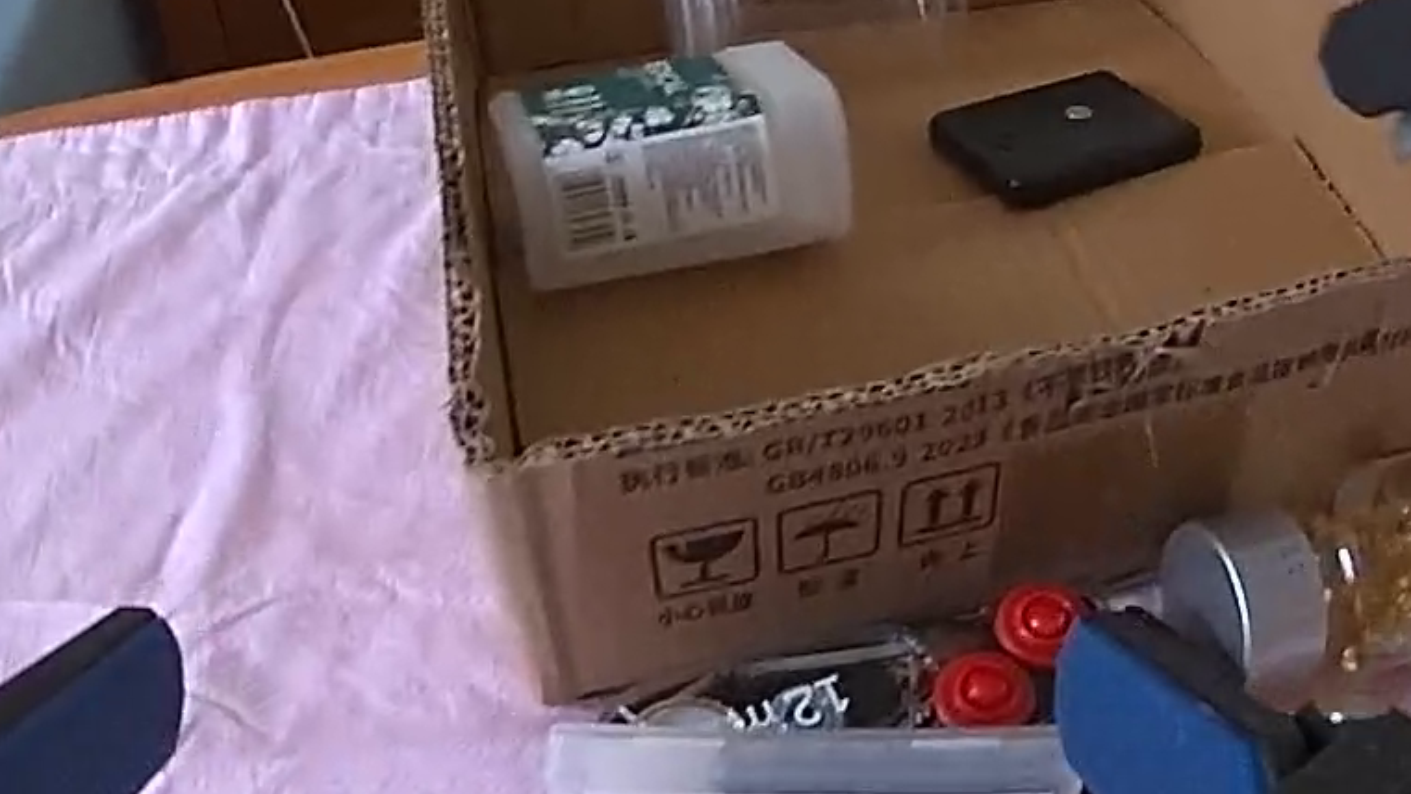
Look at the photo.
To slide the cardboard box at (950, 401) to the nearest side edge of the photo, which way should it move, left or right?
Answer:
right
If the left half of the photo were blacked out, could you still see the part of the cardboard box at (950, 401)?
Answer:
yes
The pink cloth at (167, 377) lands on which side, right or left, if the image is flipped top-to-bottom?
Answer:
left
